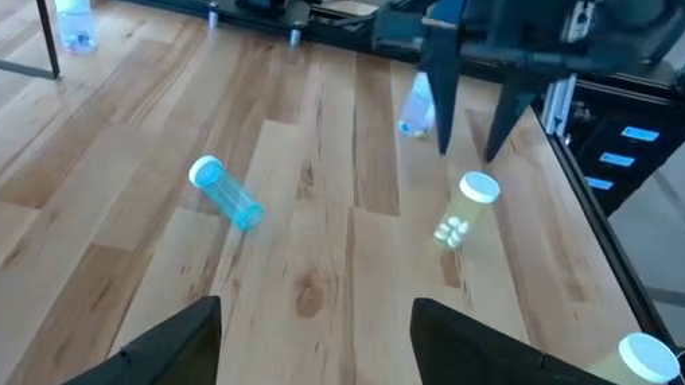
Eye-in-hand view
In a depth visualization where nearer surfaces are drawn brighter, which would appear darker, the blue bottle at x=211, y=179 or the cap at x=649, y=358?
The blue bottle

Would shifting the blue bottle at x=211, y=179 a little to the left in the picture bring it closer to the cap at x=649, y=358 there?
No

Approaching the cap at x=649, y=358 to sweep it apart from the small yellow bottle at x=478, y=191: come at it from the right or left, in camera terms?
Left

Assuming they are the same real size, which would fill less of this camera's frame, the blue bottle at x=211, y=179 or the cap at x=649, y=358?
The blue bottle

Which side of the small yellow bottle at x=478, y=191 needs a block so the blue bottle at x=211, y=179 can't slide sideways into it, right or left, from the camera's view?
Left

